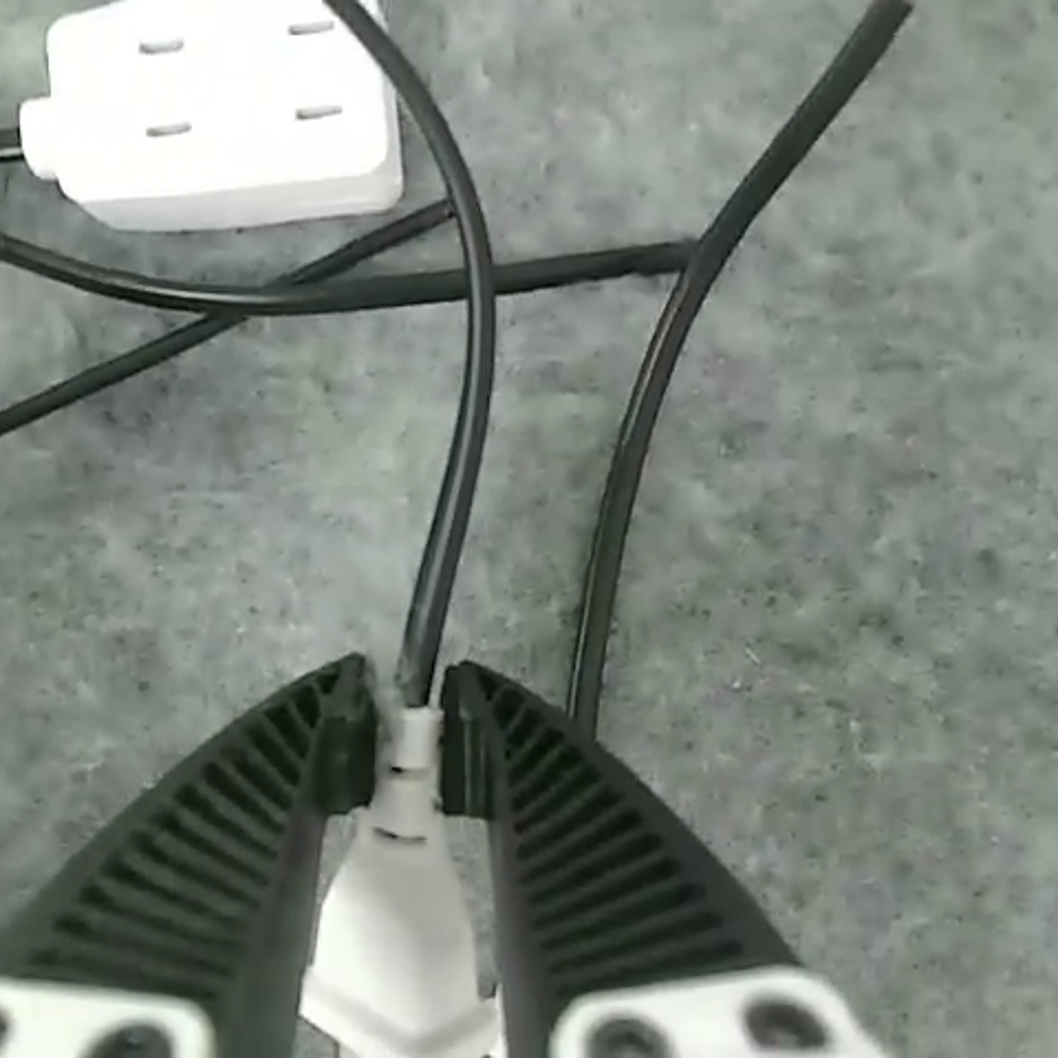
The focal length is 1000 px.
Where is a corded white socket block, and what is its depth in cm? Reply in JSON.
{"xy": [195, 115], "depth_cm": 14.4}
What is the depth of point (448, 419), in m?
0.16
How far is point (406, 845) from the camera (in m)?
0.13
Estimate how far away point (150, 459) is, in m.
0.17
